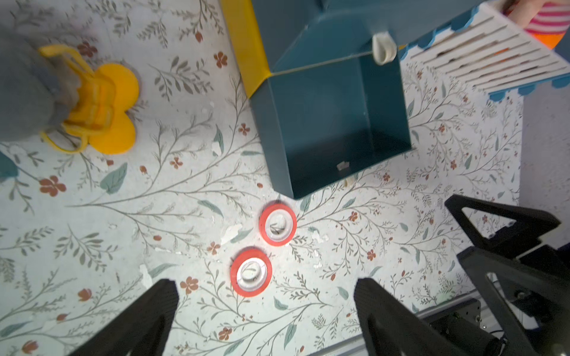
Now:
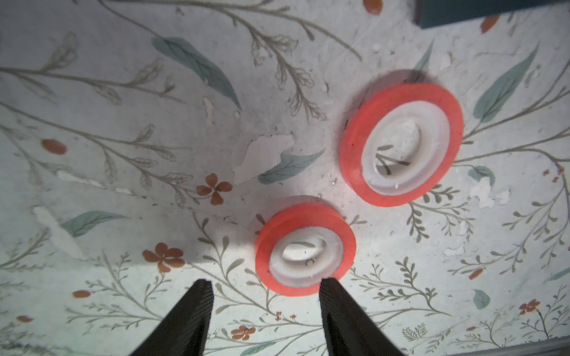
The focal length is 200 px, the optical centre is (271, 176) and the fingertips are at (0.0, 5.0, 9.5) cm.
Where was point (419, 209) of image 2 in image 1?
[295, 246]
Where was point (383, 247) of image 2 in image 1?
[286, 267]
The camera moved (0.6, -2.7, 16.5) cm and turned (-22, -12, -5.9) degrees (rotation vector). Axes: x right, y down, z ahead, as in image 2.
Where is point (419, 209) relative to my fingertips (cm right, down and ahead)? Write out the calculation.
Same point in image 1: (295, 246)
Lens distortion: small
Corrected for the turn = (295, 246) rotated by (22, 12, 5.9) degrees = (333, 172)
Parallax in x = 333 − 419 = -86 px
Pixels from centre = 333 − 271 = 62 px
Depth = (focal length × move right − pixels from centre × move ahead) ÷ parallax = (200 × 0.6 − 62 × 16.5) ÷ (-86) = (120 − 1023) ÷ (-86) = -903 ÷ (-86) = 10.5 cm
Right of the camera ≈ 7.9 cm
Down from the camera ≈ 1.6 cm
Offset = (right, down, depth) − fingertips = (7.9, 1.6, 10.5) − (0.0, 5.0, 9.5) = (7.9, -3.4, 1.0) cm
Would closing now pinch that exact spot? no
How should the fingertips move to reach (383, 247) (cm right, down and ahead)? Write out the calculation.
Same point in image 1: (286, 267)
Lens distortion: small
Corrected for the turn = (286, 267) rotated by (22, 12, 5.9) degrees = (321, 189)
Parallax in x = 321 − 383 = -62 px
Pixels from centre = 321 − 271 = 50 px
Depth = (focal length × move right − pixels from centre × move ahead) ÷ parallax = (200 × 0.6 − 50 × 16.5) ÷ (-62) = (120 − 825) ÷ (-62) = -705 ÷ (-62) = 11.4 cm
Right of the camera ≈ 6.5 cm
Down from the camera ≈ 3.8 cm
Offset = (right, down, depth) − fingertips = (6.5, 3.8, 11.4) − (0.0, 5.0, 9.5) = (6.5, -1.2, 1.9) cm
Would closing now pinch that exact spot? no
